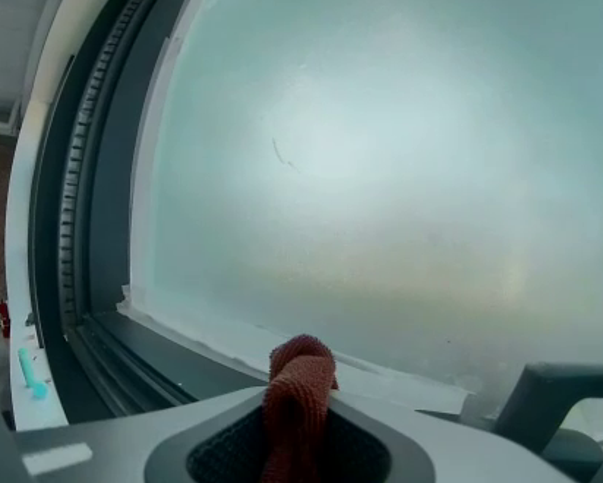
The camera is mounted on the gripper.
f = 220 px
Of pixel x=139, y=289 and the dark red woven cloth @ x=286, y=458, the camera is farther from pixel x=139, y=289.
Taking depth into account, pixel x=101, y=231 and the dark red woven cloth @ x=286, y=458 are 29.6 centimeters apart.
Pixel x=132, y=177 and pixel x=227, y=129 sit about 16.8 centimeters from each other.
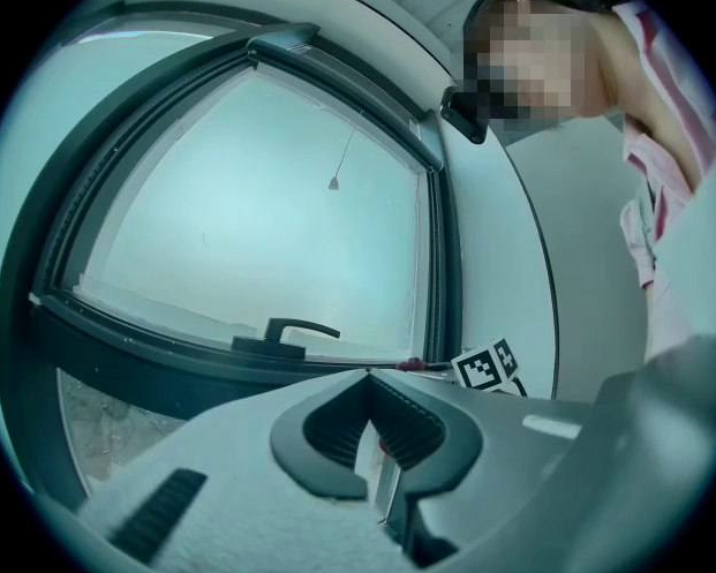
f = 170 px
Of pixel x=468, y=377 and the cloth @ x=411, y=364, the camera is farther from the cloth @ x=411, y=364.
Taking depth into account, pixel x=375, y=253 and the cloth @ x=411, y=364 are 28.8 centimeters apart.
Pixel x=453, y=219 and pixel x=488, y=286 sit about 26.3 centimeters from each other.
